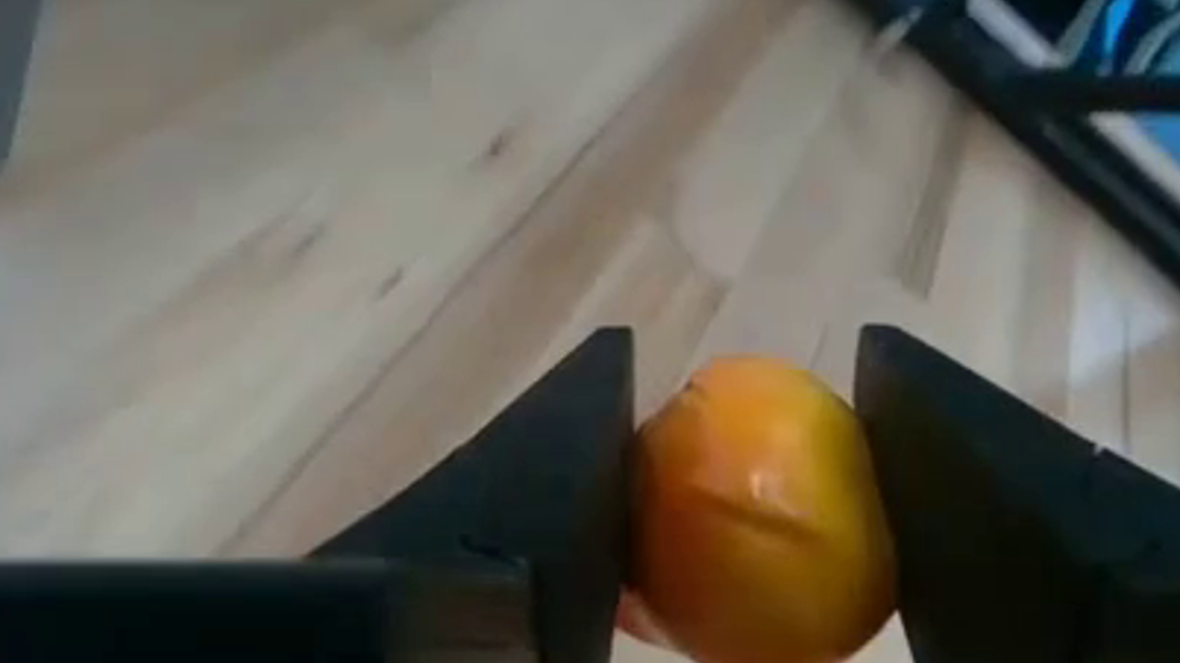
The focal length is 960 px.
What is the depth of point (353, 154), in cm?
31.2
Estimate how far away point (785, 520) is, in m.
0.086
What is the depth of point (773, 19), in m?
0.527
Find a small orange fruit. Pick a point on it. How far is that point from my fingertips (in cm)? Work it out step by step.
Where the fingertips would meet: pixel (760, 369), depth ≈ 11.0 cm
Small orange fruit: pixel (761, 576), depth ≈ 8.5 cm
Forward = object depth - fingertip depth = 8.5 - 11.0 = -2.5 cm
Right of the fingertips ≈ -0.2 cm
Down from the fingertips ≈ 1.4 cm
Straight-line distance = √(forward² + right² + down²) = √((-2.5)² + (-0.2)² + 1.4²) = 2.9 cm
